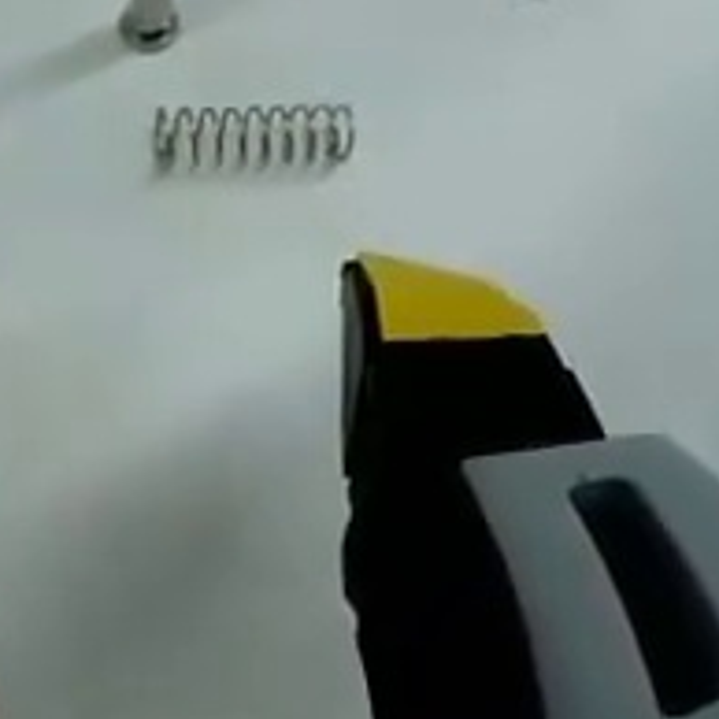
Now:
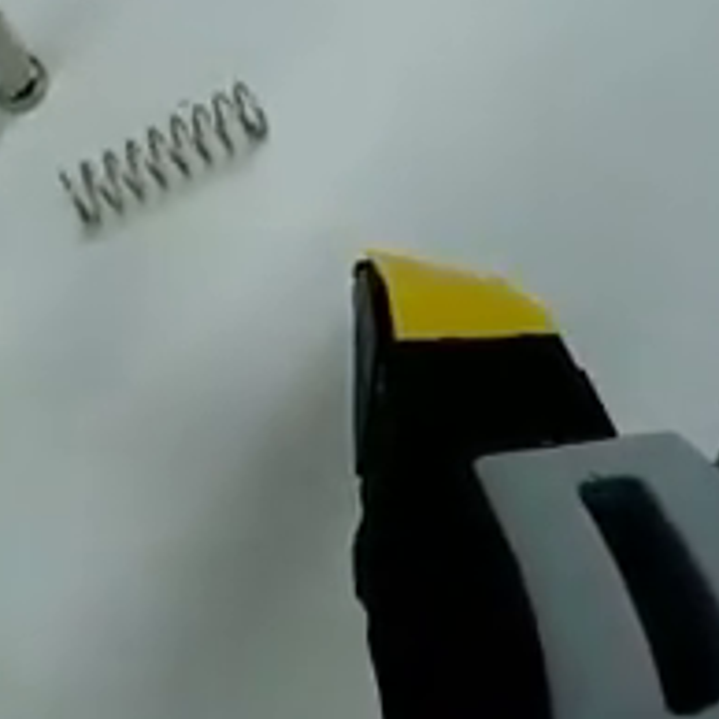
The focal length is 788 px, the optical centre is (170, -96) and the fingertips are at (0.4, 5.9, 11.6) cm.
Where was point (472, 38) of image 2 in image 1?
[545, 163]
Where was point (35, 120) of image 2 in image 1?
[150, 63]
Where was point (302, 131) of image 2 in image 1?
[378, 170]
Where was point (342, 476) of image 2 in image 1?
[336, 475]
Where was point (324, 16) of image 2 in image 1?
[431, 89]
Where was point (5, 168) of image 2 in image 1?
[106, 89]
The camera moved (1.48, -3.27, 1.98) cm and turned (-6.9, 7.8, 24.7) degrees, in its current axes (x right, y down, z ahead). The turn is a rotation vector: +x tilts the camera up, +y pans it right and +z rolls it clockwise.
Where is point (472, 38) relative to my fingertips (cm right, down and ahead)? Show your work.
In image 1: (545, 163)
Lens distortion: large, but it mostly cancels out here
Without the rotation = (545, 163) rotated by (6.9, -7.8, -24.7) degrees = (465, -91)
Disparity in y = -91 - 38 = -129 px
Pixels from centre = -91 - (-96) = 5 px
Depth = (focal length * move down - pixels from centre * move ahead) / disparity = (788 * (-3.27) - 5 * 1.98) / (-129) = (-2576.76 - 9.9) / (-129) = -2586.66 / (-129) = 20.1 cm
Right of the camera: about 8.2 cm
Down from the camera: about 3.7 cm
From the fingertips = (right, down, depth) - fingertips = (8.2, 3.7, 20.1) - (0.4, 5.9, 11.6) = (7.8, -2.2, 8.5) cm
Between the fingers? no
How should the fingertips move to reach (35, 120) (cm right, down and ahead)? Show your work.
In image 1: (150, 63)
Lens distortion: small
Without the rotation = (150, 63) rotated by (6.9, -7.8, -24.7) degrees = (94, -14)
Disparity in y = -14 - 120 = -134 px
Pixels from centre = -14 - (-96) = 82 px
Depth = (focal length * move down - pixels from centre * move ahead) / disparity = (788 * (-3.27) - 82 * 1.98) / (-134) = (-2576.76 - 162.36) / (-134) = -2739.12 / (-134) = 20.4 cm
Right of the camera: about -3.6 cm
Down from the camera: about 5.8 cm
From the fingertips = (right, down, depth) - fingertips = (-3.6, 5.8, 20.4) - (0.4, 5.9, 11.6) = (-4.0, -0.1, 8.8) cm
Between the fingers? no
